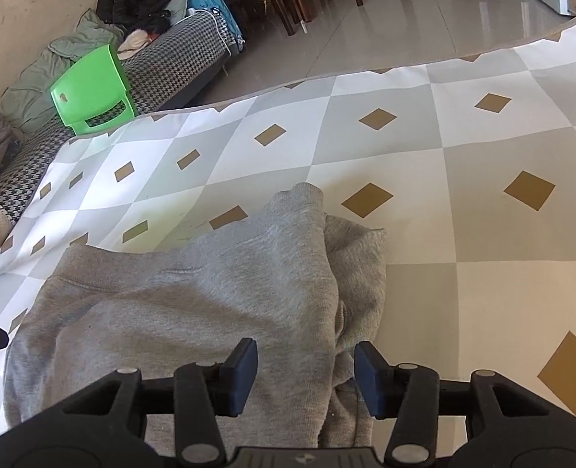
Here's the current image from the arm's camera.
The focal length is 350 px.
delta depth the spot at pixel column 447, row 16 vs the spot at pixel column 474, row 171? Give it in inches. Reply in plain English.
About 47.7in further away.

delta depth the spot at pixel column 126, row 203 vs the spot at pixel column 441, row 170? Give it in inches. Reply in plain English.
About 10.1in further away.

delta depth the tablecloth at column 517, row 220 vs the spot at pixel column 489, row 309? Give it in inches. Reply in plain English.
About 1.9in further away.

